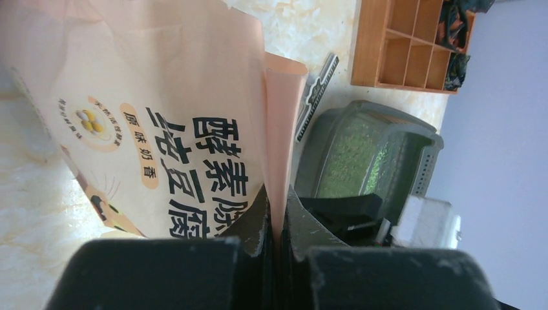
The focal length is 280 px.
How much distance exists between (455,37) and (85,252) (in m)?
0.676

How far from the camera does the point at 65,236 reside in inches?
10.87

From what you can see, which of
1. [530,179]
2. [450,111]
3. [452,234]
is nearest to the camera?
[452,234]

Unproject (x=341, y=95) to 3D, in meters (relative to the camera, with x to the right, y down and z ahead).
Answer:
(0.108, -0.101, 0.477)

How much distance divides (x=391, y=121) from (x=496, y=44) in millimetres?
575

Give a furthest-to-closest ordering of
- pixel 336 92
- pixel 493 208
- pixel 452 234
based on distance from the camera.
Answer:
pixel 493 208, pixel 336 92, pixel 452 234

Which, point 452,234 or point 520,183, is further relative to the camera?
point 520,183

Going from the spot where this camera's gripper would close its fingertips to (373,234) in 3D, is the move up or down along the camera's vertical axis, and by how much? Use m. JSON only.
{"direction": "down", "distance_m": 0.046}

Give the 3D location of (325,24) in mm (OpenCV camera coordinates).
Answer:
(70, -195, 416)

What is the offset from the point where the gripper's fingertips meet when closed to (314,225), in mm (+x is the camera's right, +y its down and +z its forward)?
(12, 3, -58)

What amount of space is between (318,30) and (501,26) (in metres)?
0.609

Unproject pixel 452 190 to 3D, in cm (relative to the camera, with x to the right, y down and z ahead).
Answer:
(51.6, 10.6, 82.0)

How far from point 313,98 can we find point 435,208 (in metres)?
0.287

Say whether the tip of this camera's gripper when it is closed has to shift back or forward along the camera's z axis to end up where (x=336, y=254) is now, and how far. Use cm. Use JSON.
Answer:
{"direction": "back", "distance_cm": 11.6}

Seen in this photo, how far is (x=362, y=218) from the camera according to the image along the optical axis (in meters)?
0.220

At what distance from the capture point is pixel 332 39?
1.417ft

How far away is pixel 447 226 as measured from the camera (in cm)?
15.4

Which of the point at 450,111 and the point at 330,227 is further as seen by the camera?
the point at 450,111

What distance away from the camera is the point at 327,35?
16.72 inches

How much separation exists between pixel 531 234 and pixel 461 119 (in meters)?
0.333

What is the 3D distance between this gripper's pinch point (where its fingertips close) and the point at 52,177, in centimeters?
23.7

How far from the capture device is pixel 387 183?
25.30 inches

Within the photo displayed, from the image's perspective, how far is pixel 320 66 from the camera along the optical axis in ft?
1.413

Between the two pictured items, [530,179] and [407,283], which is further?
[530,179]

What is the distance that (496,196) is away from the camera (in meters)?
0.736

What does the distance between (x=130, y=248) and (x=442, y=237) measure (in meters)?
0.164

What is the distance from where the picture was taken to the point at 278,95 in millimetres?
92
